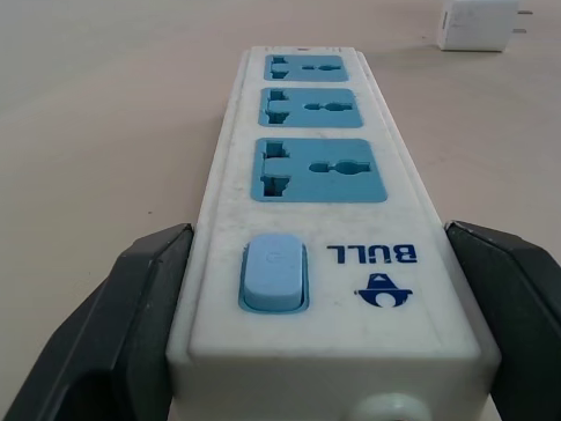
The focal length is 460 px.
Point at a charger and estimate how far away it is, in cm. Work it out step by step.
Location: (477, 21)
Edges: (442, 20), (516, 20)
Size in the image = 516 - 442 = 74 px
True size ≈ 4.8 cm
Distance from the camera = focal length · true size / size in the image = 460 · 4.8 / 74 = 29.8 cm
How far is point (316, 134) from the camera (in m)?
0.138
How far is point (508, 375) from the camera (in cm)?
7.3
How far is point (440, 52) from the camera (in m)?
0.315
